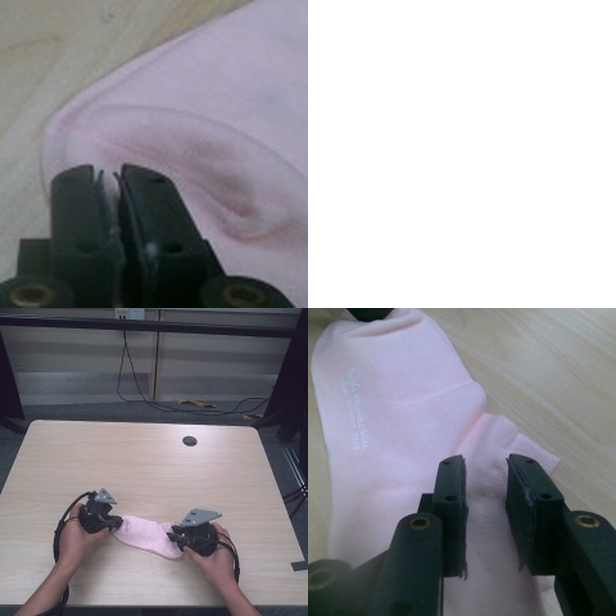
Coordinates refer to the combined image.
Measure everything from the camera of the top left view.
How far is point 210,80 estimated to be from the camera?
120 mm

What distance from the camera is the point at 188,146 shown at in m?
0.107

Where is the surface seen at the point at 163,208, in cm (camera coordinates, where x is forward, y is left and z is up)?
(8.6, -0.1, -0.9)

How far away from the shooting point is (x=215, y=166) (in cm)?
10.6

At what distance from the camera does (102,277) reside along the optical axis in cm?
7.5

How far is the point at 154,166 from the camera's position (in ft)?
0.353

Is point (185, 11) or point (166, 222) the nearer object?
point (166, 222)

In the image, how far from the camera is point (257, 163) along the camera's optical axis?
10.6cm

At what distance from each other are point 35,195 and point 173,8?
0.065 m

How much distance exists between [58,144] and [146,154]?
0.75 inches

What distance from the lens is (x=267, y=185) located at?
105 mm

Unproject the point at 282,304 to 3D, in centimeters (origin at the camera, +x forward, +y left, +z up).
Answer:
(7.1, -1.6, -1.9)

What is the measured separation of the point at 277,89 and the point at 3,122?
2.39 inches

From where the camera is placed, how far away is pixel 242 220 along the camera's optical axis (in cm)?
10.4

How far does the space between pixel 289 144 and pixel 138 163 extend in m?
0.030

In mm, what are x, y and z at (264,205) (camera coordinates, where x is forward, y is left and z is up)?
(104, -20, -10)

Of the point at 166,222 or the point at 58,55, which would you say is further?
the point at 58,55

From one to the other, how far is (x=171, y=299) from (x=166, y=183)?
0.079 feet

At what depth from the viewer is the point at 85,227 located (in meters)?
0.081

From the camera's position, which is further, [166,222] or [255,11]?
[255,11]
